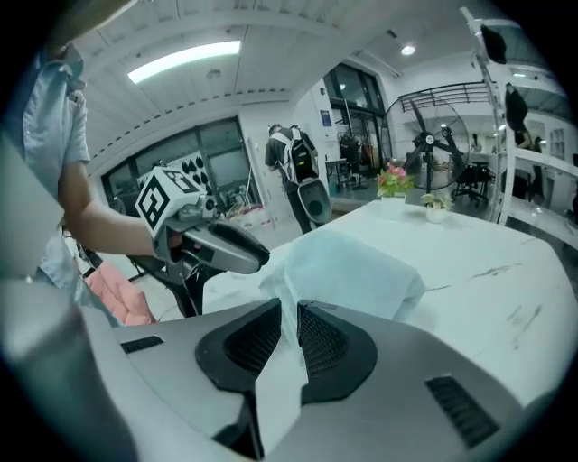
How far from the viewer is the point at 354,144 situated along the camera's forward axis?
2.933 m

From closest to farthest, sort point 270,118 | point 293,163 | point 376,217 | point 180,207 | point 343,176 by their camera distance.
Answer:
1. point 180,207
2. point 376,217
3. point 293,163
4. point 270,118
5. point 343,176

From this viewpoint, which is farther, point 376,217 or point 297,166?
point 297,166

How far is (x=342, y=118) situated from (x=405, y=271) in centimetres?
487.8

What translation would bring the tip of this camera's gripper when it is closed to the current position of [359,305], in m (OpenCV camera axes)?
(0.102, 0.044, 0.055)

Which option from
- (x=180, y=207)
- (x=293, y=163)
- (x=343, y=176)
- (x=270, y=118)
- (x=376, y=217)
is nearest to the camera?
(x=180, y=207)

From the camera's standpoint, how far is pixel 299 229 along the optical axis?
7.815 feet

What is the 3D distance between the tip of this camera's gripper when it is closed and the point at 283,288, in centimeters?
13.0

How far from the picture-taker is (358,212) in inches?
18.03

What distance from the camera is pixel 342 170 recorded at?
3.310 meters

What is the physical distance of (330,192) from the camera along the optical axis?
2941mm

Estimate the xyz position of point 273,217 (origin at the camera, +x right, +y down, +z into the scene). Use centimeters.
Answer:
(-33.3, -33.2, 264.8)

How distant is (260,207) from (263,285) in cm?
260.5

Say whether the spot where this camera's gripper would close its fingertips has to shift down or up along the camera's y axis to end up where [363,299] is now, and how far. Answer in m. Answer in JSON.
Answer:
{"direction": "down", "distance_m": 0.039}

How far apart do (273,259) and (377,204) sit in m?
0.463

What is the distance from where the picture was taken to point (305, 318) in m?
0.092

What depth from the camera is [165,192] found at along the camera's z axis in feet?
0.399

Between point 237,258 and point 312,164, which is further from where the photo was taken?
point 312,164

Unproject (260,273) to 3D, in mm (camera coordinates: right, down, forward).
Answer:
(-63, 85, 280)

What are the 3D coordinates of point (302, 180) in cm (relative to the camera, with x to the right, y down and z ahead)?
(12.4, -56.1, 135.8)

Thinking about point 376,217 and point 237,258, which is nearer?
point 237,258

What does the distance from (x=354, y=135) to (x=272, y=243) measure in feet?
13.792

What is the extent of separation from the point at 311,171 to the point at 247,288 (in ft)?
4.523

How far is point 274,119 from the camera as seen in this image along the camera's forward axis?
2.410 meters

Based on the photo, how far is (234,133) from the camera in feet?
8.192

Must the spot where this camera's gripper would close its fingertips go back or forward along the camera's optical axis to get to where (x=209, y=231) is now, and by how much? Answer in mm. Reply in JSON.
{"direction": "forward", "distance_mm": 66}

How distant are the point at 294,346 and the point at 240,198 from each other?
311.6cm
